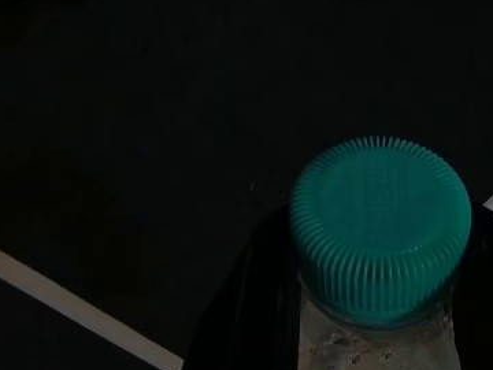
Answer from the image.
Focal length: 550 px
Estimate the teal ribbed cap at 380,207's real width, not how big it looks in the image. approx. 2.7 cm
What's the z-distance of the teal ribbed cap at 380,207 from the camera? approx. 8.4 cm
